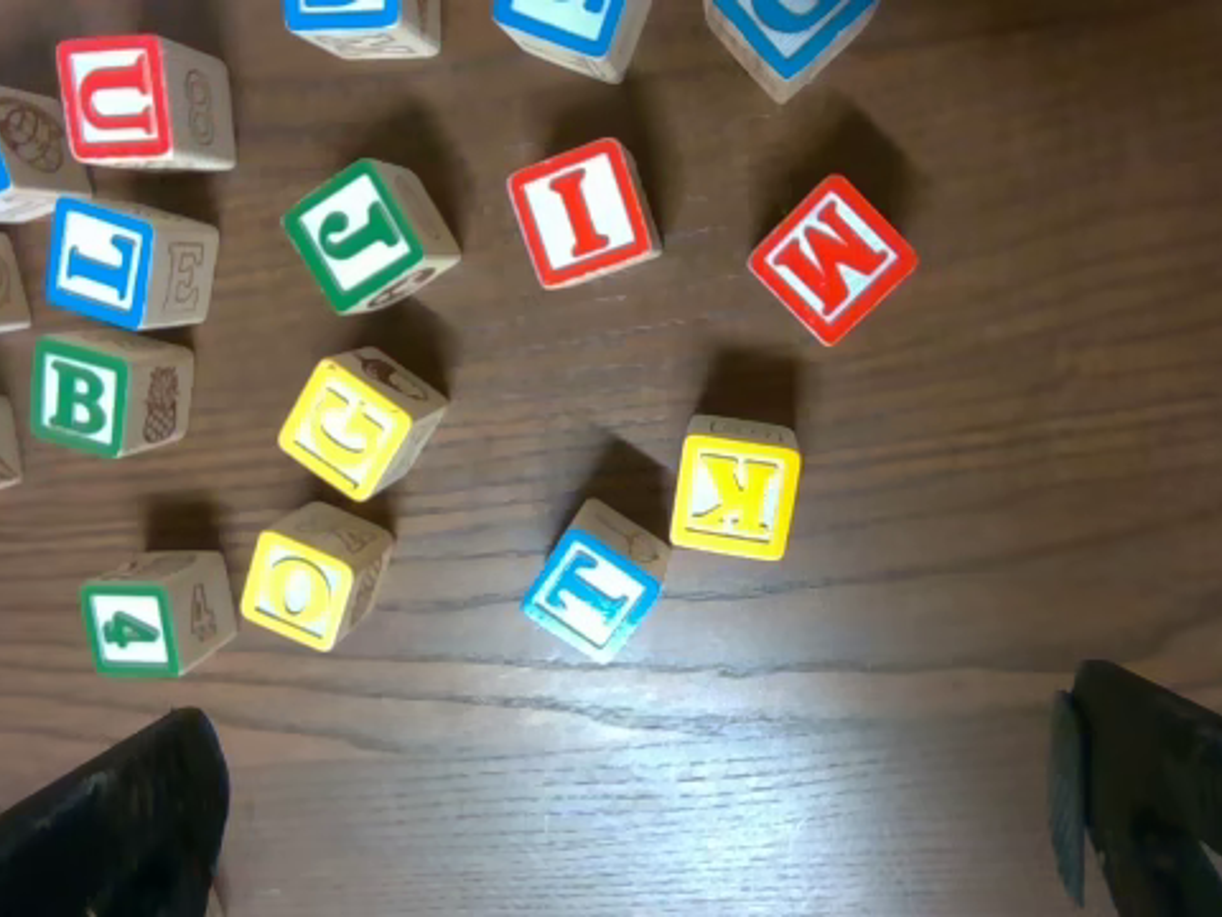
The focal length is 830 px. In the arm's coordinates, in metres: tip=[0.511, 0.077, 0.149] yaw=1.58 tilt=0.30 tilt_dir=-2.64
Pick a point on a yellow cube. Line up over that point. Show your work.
Yellow cube: pixel (367, 411)
Where the gripper would land: (688, 509)
Offset right in the image ≈ -0.087 m
Offset up in the image ≈ 0.024 m
Image right, in the arm's axes = (cos(yaw), sin(yaw)) = (cos(1.58), sin(1.58)) = (-0.009, 1.000)
Image up, in the arm's axes = (-sin(yaw), cos(yaw)) = (-1.000, -0.009)
Move = offset right × image right + offset up × image up = -0.087 × (-0.009, 1.000) + 0.024 × (-1.000, -0.009) = (-0.023, -0.087) m
Target = tip + move = (0.511, 0.077) + (-0.023, -0.087) = (0.488, -0.010) m
Distance to move = √((-0.023)² + (-0.087)²) = 0.090 m
Lined up already (within 0.02 m)? 0.090 ≥ 0.02, so no
